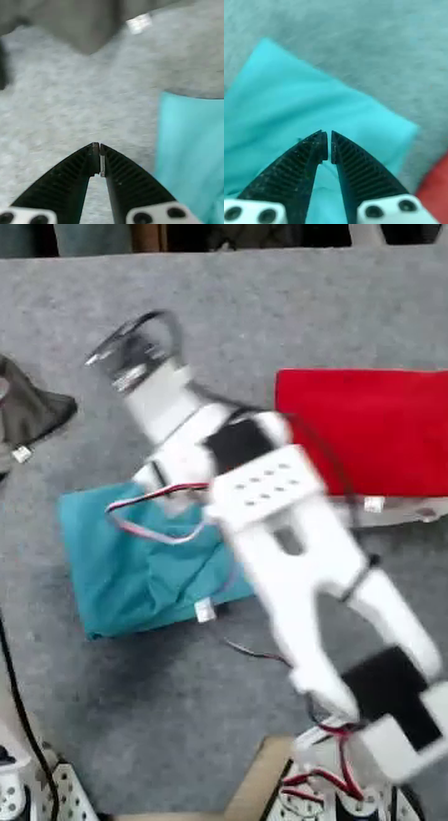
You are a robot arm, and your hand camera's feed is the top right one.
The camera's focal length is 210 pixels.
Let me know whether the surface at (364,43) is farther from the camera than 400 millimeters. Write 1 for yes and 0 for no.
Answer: 0
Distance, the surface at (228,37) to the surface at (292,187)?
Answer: around 170 millimeters
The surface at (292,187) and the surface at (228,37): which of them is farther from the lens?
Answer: the surface at (228,37)
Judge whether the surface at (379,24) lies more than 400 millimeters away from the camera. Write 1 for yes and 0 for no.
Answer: 0
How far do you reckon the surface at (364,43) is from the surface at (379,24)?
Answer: around 24 millimeters
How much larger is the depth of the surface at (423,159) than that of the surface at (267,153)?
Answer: around 30 millimeters
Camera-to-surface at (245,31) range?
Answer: around 200 millimeters
